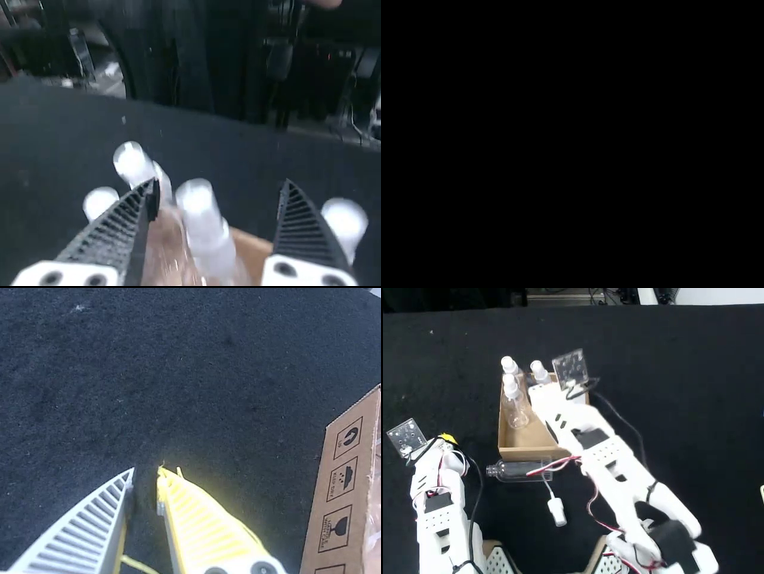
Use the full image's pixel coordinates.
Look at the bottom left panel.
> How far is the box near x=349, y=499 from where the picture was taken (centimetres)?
16.0 centimetres
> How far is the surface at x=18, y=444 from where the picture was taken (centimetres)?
16.9 centimetres
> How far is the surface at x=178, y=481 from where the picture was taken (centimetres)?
12.5 centimetres
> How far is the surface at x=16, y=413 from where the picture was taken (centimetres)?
17.7 centimetres
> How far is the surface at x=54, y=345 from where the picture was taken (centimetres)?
20.9 centimetres
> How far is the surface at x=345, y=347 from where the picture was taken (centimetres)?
28.8 centimetres
